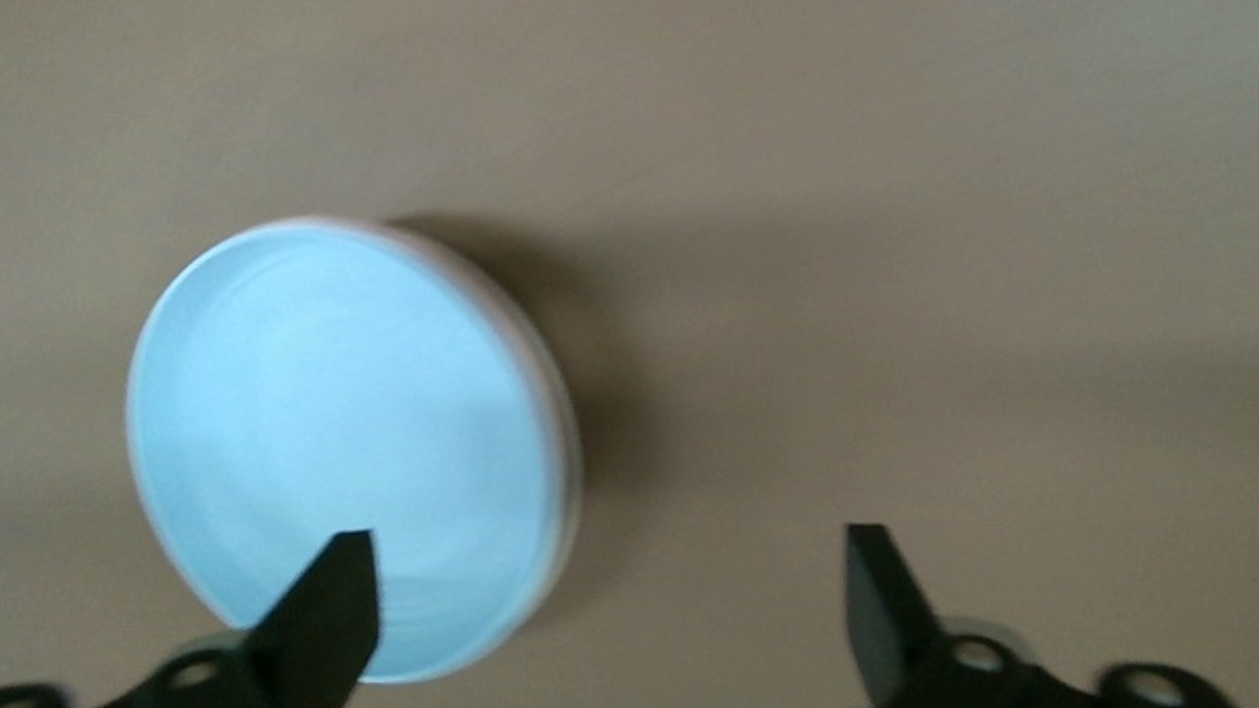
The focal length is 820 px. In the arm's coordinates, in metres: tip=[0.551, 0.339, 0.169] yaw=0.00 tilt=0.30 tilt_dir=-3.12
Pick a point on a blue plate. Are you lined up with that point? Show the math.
Blue plate: pixel (334, 444)
Going straight down, the gripper lands at: (759, 348)
Gap right in the picture ~ -0.175 m
Gap up in the picture ~ -0.045 m
Picture right, in the arm's axes = (cos(yaw), sin(yaw)) = (cos(0.00), sin(0.00)) = (1.000, 0.000)
Picture up, in the arm's axes = (-sin(yaw), cos(yaw)) = (0.000, 1.000)
Move = gap right * picture right + gap up * picture up = -0.175 * (1.000, 0.000) + (-0.045) * (0.000, 1.000) = (-0.175, -0.045) m
Goal = tip + move = (0.551, 0.339) + (-0.175, -0.045) = (0.376, 0.294) m
Length of the move = sqrt((-0.175)**2 + (-0.045)**2) = 0.181 m
Lined up (within 0.02 m)? 0.181 >= 0.02, so no
